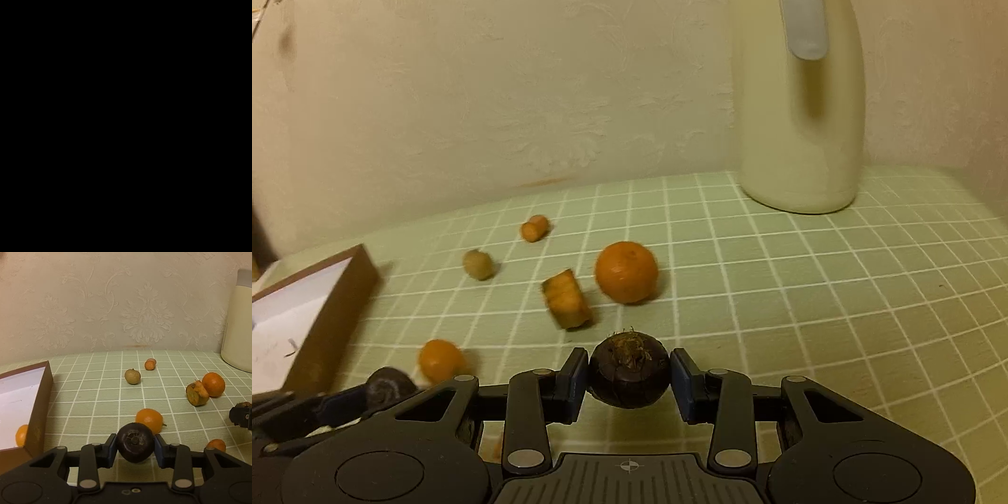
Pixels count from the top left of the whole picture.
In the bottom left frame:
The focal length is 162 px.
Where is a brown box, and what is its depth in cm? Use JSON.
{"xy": [38, 408], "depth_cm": 18.3}
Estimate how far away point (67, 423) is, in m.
0.21
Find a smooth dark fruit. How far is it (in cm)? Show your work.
Position in the image: (135, 445)
Edge pixels: (123, 426), (147, 457)
Size in the image = √((147 − 123)² + (457 − 426)²) = 39 px
Actual size ≈ 3.5 cm
Distance from the camera = focal length × actual size / size in the image = 162 × 3.5 / 39 = 14.5 cm
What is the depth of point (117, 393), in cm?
26.3
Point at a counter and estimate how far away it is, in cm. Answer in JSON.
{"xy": [97, 393], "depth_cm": 26.4}
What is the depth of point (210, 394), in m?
0.25
